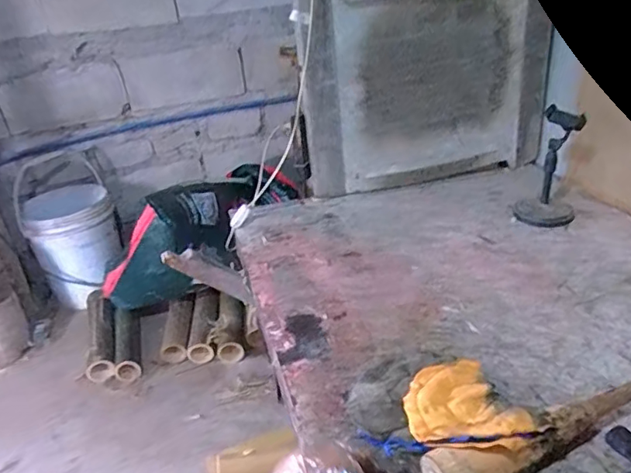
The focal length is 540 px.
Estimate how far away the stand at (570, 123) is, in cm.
104.8
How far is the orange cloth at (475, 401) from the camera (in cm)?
59.0
